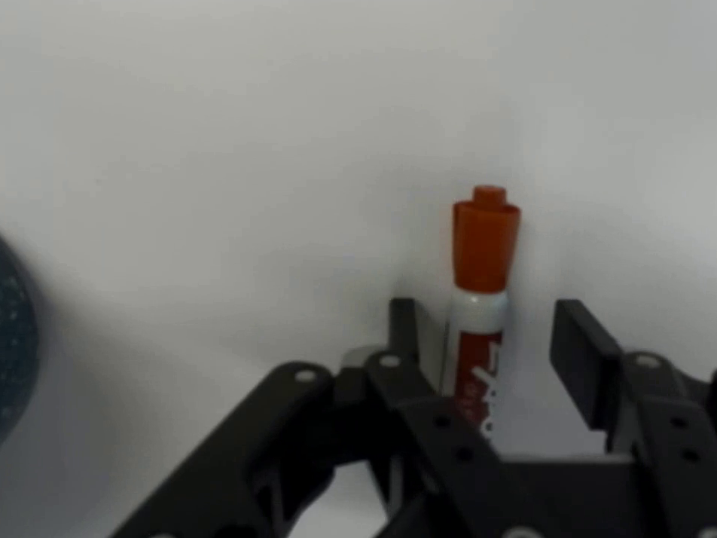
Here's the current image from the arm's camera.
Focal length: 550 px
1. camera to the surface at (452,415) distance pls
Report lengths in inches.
Approx. 3.9 in.
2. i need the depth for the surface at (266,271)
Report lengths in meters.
Approx. 0.162 m.
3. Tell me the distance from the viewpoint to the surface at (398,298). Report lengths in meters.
Approx. 0.168 m.
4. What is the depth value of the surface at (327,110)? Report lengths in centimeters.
Approx. 15.0 cm.
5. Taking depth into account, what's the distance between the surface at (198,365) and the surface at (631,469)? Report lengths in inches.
Approx. 4.8 in.
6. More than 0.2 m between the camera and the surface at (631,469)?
No.
